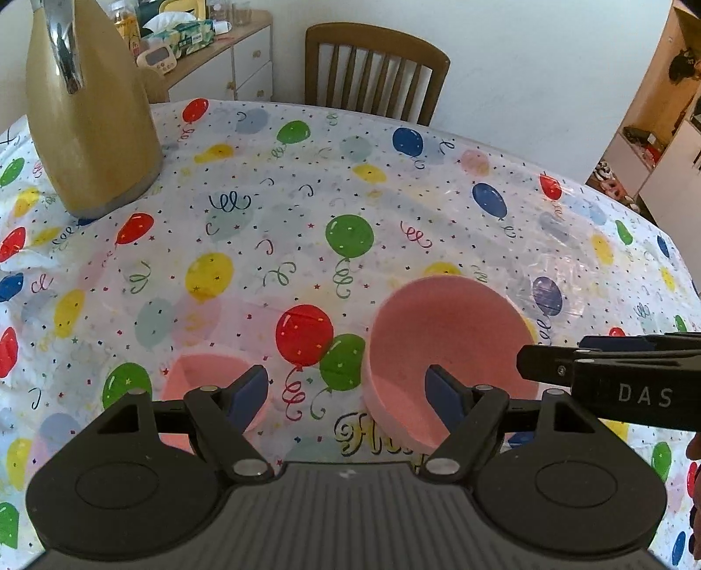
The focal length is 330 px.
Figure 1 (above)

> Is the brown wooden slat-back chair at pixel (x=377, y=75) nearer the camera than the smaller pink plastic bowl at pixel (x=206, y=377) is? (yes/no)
no
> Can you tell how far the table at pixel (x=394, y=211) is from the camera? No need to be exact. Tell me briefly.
Estimated at 12 inches.
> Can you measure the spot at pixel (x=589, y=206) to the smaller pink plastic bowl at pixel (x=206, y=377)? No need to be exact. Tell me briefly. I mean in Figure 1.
Best guess: 20 inches.
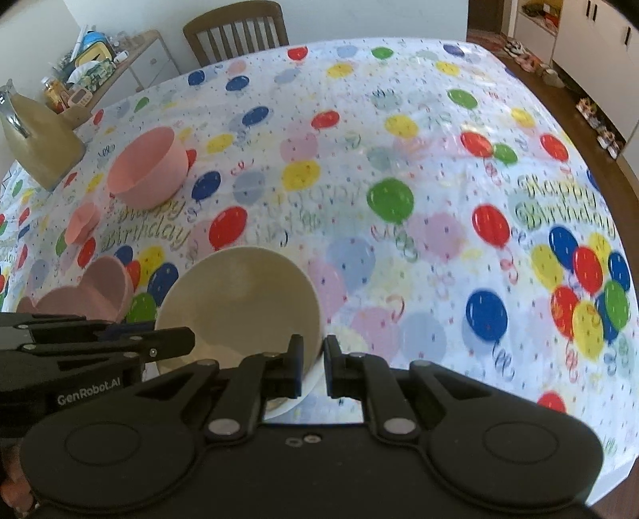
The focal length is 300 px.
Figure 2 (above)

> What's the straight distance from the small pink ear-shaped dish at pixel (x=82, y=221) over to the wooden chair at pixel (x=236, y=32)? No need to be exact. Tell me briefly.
Looks like 40 inches.
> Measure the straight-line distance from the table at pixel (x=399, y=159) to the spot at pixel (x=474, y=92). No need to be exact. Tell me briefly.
~8 inches
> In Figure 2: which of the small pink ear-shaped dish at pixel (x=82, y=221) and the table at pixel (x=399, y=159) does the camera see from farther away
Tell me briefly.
The small pink ear-shaped dish, I'd say.
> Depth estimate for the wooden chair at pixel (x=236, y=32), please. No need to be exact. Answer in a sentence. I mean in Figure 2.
Its depth is about 34 inches.
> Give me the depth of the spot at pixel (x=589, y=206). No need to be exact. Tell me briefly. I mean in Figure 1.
15 inches from the camera.
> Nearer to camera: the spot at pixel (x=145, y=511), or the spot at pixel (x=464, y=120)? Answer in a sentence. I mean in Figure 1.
The spot at pixel (x=145, y=511) is nearer.
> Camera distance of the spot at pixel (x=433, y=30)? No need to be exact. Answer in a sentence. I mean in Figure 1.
I'd estimate 29 inches.
